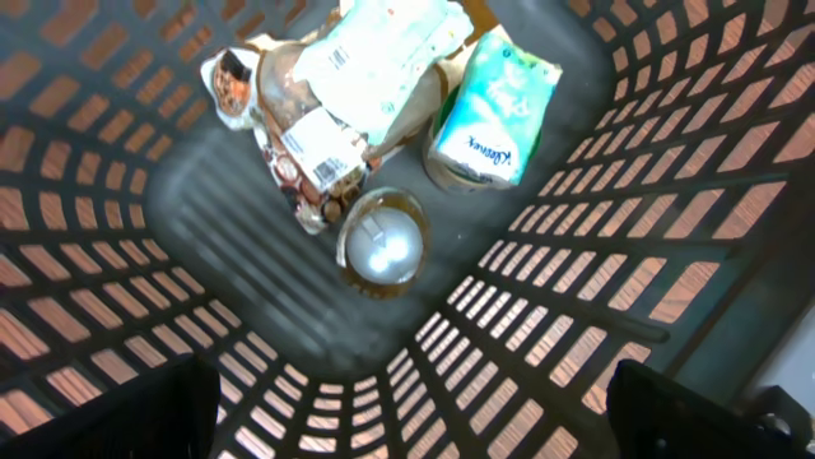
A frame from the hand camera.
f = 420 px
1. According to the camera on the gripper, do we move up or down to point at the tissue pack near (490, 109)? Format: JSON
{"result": "up"}
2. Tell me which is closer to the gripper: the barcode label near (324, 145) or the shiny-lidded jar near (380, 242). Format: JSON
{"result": "shiny-lidded jar"}
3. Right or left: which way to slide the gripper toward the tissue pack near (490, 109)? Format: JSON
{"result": "right"}
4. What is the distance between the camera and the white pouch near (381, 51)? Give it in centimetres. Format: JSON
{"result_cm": 28.2}
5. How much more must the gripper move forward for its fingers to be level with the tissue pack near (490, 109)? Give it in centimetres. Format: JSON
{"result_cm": 16.1}
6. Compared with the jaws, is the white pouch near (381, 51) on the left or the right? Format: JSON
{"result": "left"}
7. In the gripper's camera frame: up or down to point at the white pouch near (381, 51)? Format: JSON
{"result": "up"}
